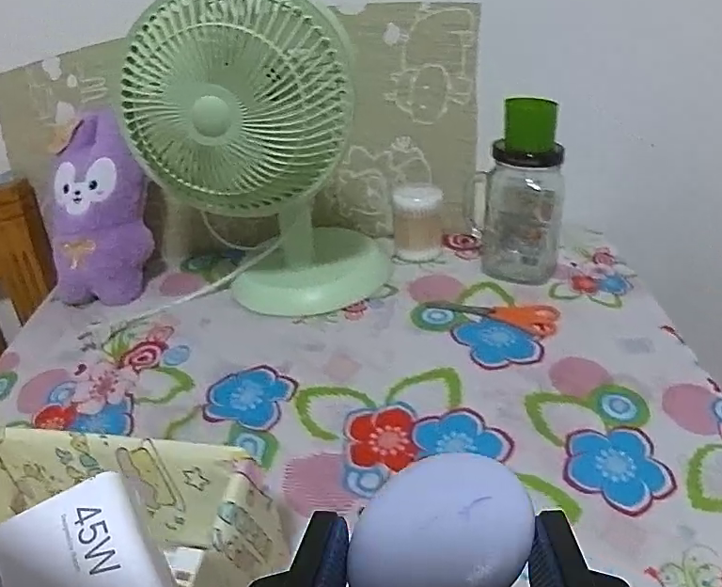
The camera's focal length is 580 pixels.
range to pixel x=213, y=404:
45 centimetres
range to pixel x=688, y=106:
62 centimetres
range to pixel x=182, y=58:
42 centimetres
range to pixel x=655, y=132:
64 centimetres
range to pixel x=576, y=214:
70 centimetres
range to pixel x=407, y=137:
66 centimetres
